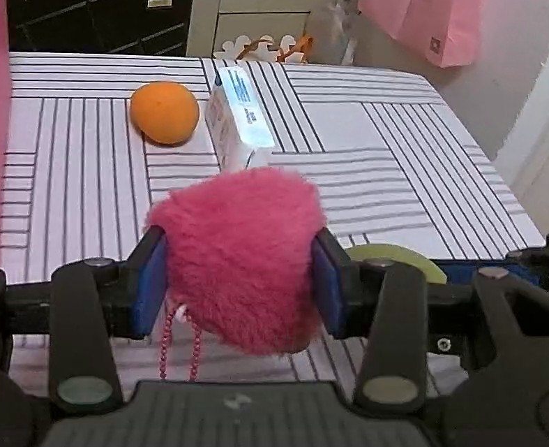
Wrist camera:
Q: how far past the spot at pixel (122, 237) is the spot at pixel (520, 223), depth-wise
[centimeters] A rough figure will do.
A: Roughly 8 centimeters.
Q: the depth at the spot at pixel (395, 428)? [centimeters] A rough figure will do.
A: The depth is 6 centimeters.
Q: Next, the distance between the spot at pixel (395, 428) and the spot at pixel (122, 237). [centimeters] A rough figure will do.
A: About 24 centimeters.
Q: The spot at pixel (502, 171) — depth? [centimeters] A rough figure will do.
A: 92 centimeters.
